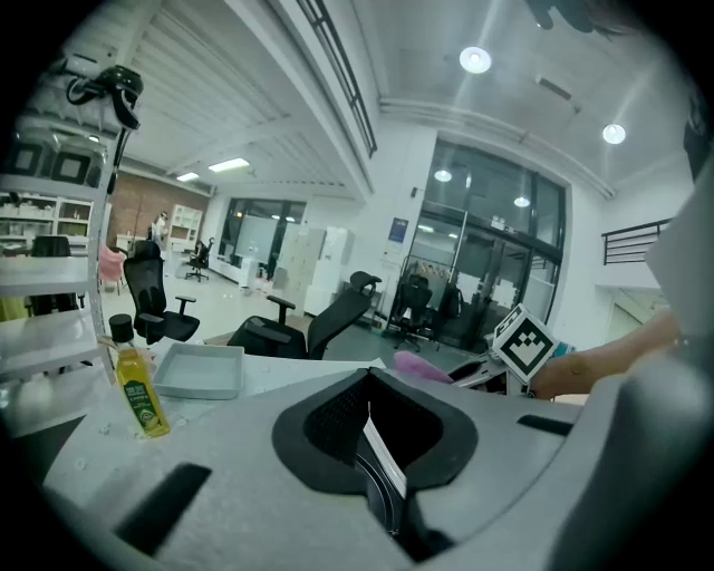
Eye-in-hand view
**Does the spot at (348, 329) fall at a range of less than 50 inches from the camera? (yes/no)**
no

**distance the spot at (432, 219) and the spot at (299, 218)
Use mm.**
Just about 3037 millimeters.

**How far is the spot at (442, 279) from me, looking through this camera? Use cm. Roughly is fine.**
The depth is 308 centimeters.

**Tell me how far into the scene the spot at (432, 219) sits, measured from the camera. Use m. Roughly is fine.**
It's roughly 3.09 meters from the lens.

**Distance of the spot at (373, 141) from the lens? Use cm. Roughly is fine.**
Approximately 277 centimeters.

